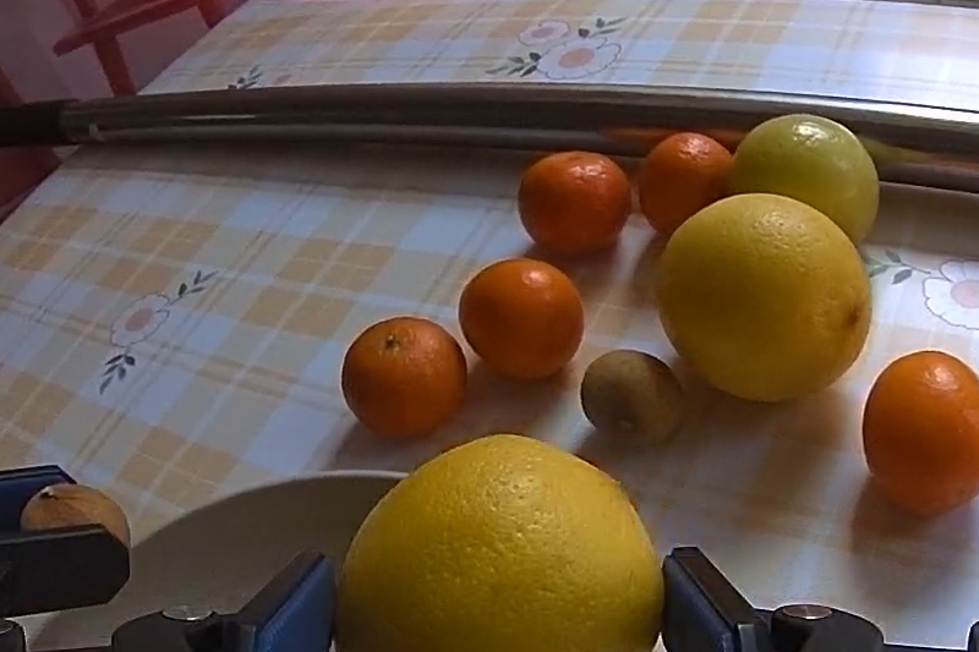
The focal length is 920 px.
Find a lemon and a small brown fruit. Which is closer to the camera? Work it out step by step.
Lemon: pixel (502, 585), depth ≈ 12.3 cm
Small brown fruit: pixel (632, 392), depth ≈ 24.0 cm
Compare the depths: 12.3 < 24.0
Closer: lemon
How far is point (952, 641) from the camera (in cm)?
18.6
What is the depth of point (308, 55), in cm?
50.9
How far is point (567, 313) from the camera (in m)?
0.265
